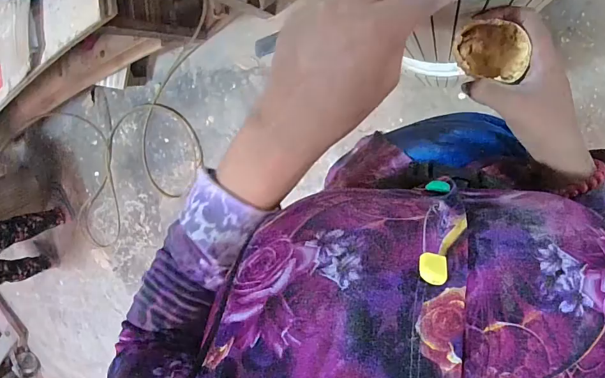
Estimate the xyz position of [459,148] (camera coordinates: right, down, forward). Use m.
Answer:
(0.119, -0.035, 0.287)

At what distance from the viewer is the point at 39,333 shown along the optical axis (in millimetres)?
2069

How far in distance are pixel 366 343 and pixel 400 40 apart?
0.508ft

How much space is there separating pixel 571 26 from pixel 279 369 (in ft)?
4.187

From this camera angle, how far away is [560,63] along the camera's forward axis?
0.231 metres

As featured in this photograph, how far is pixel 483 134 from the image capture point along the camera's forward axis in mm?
304

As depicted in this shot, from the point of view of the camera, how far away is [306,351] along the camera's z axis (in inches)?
6.09

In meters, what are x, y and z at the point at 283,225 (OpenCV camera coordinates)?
(-0.010, 0.020, 0.217)

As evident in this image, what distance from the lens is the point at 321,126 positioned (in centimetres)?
22.3

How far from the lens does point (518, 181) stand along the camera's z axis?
0.263 meters

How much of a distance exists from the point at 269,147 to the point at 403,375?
14.9 cm

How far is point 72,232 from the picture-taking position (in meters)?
1.681

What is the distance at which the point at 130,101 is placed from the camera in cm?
145.7

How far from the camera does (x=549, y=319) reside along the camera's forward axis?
5.38 inches

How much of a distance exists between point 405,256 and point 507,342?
6.2 cm

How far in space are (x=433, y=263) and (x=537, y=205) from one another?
0.073m

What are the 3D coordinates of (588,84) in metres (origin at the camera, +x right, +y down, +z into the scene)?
(0.833, -0.372, 0.940)
